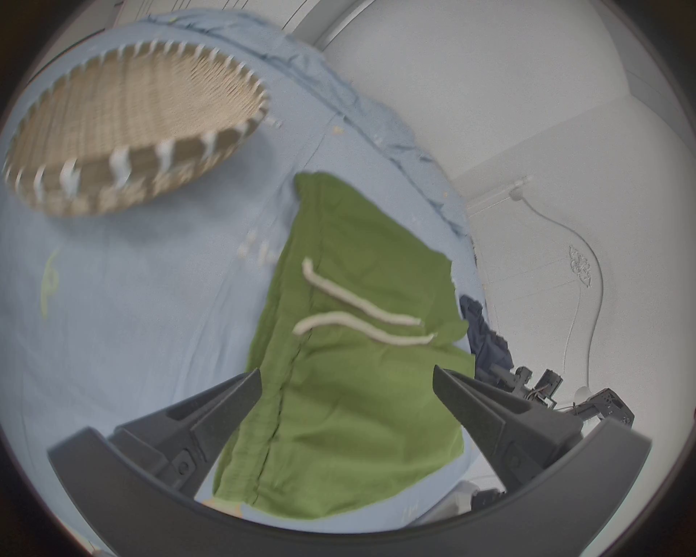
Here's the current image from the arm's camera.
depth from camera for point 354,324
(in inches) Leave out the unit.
7.2
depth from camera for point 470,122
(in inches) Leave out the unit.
40.9
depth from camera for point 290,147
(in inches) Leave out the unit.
9.7
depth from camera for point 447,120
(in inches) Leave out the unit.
42.5
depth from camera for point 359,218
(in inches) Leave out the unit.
10.3
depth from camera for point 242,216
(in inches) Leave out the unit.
6.5
